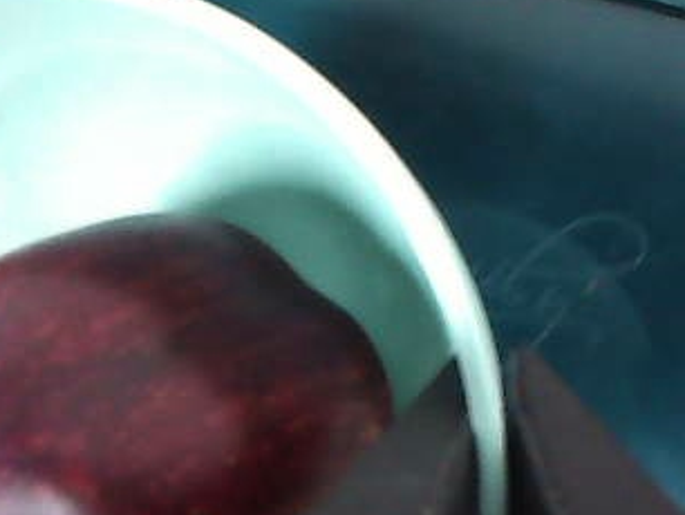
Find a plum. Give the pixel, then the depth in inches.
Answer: [126, 439], 5 inches
